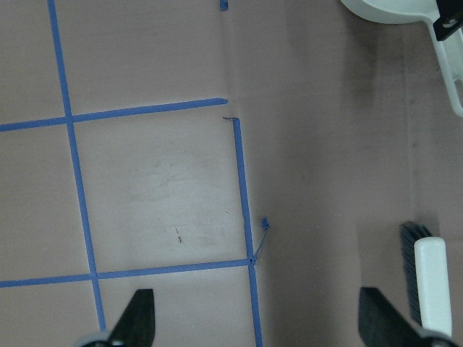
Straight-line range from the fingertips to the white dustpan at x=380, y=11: forty-four centimetres.
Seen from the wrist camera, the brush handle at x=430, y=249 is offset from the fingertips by twenty-four centimetres right.
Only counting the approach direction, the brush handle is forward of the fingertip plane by twenty-seven centimetres.
